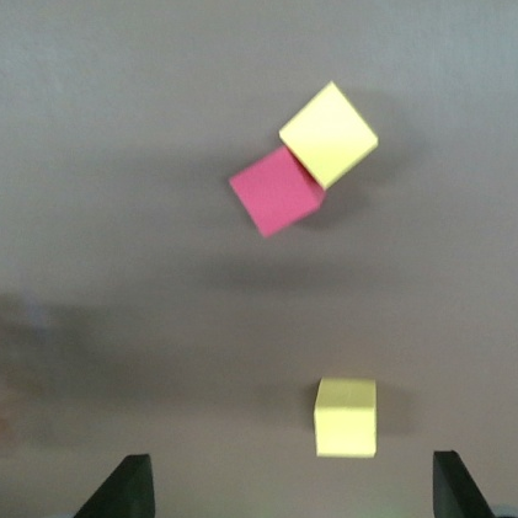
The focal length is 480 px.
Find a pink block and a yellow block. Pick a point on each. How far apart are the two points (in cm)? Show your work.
Pink block: pixel (277, 190), depth ≈ 41.9 cm
Yellow block: pixel (329, 137), depth ≈ 39.6 cm
Offset across the image ≈ 6.0 cm
Depth offset = 41.9 − 39.6 = 2.3 cm
Straight-line distance = √(offset across the image² + depth offset²) = √(6.0² + 2.3²) = 6.4 cm
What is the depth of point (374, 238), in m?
0.48
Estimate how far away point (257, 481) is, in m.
0.62
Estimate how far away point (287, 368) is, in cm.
55.3
